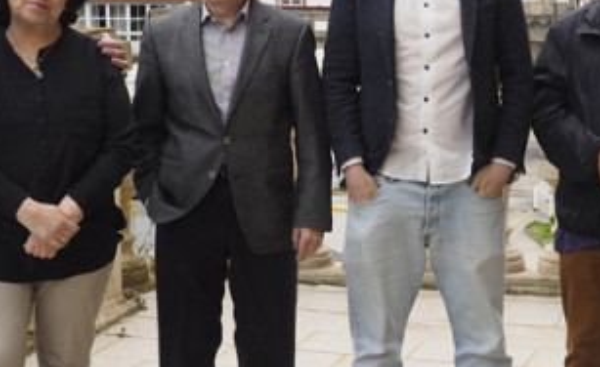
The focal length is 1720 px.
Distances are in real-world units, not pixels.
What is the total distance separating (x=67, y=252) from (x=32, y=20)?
1.96ft

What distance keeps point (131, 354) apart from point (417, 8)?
8.04 ft

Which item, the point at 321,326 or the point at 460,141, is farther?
the point at 321,326

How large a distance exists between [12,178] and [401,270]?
106 cm

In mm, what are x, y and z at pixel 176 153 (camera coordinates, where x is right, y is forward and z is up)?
(-329, 4681, 81)

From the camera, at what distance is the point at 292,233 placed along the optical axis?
4726mm

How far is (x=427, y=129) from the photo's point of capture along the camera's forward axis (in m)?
4.57

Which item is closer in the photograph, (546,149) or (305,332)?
(546,149)

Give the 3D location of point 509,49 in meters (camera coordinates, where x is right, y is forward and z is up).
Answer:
(0.56, 4.57, 0.36)

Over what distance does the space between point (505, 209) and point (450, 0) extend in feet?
2.49

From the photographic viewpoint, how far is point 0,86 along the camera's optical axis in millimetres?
4426

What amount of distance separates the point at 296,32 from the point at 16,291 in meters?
1.00

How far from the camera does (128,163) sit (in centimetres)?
455

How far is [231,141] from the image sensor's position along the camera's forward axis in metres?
4.63

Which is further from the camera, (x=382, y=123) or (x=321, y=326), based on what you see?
(x=321, y=326)

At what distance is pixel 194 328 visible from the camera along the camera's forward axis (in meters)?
4.79

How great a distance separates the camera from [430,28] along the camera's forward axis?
4.54m

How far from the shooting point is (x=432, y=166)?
4.57 metres

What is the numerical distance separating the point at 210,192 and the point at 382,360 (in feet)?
2.16

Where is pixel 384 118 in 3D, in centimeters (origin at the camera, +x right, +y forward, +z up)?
(22, 455, 17)

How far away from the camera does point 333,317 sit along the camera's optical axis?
23.1 feet
